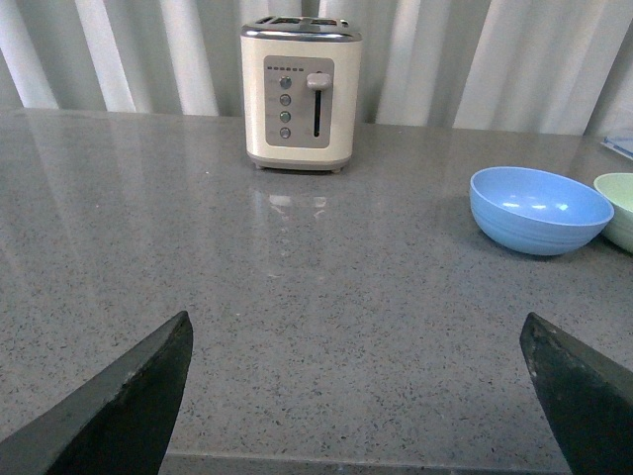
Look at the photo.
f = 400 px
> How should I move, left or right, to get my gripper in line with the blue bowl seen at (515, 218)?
right
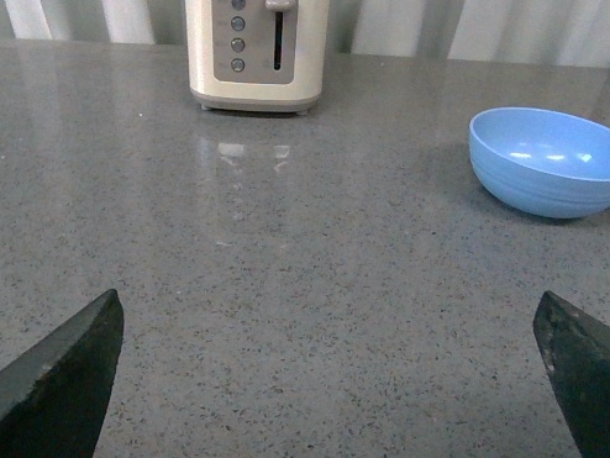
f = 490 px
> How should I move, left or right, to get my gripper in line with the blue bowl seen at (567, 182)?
right
